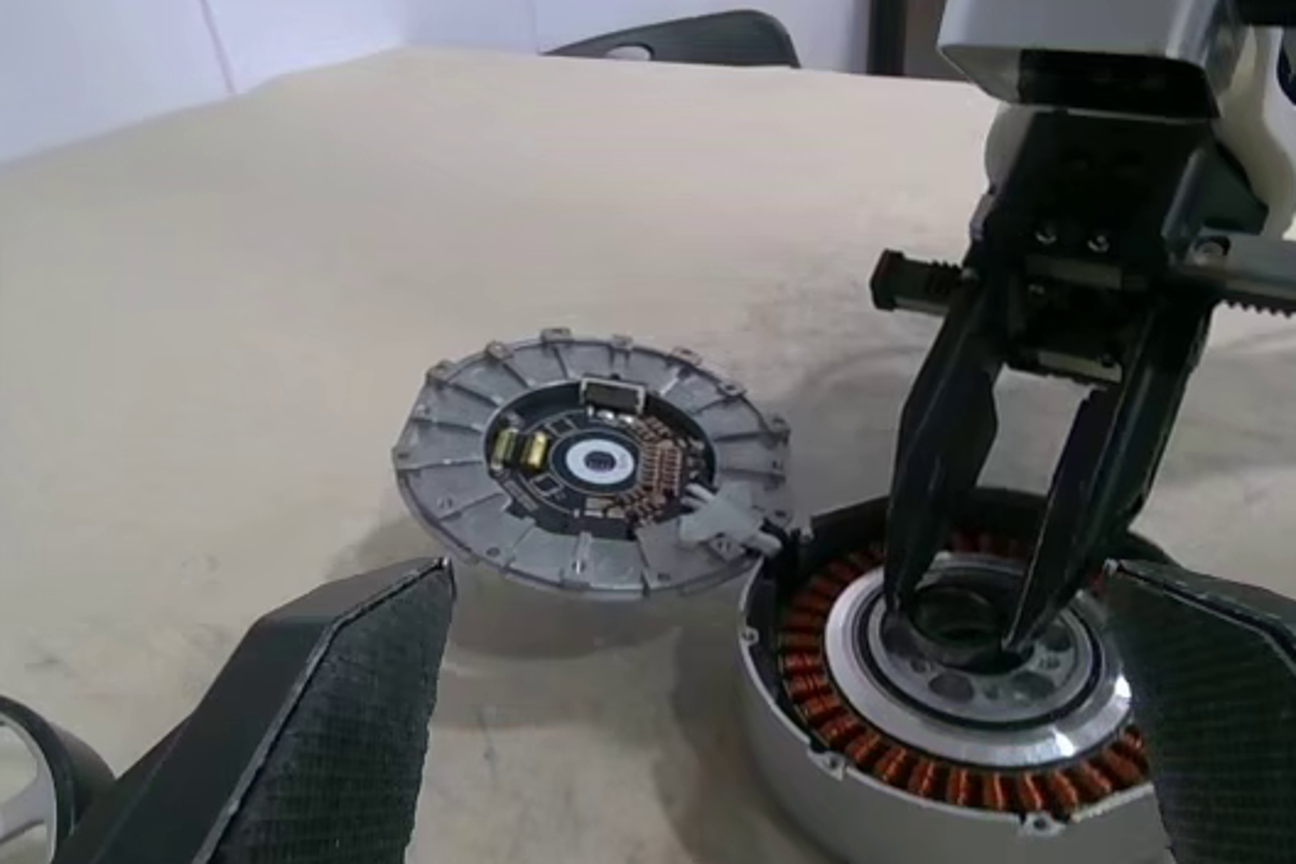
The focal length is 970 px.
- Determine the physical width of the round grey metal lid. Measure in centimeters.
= 8.2
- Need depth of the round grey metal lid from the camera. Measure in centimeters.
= 20.8
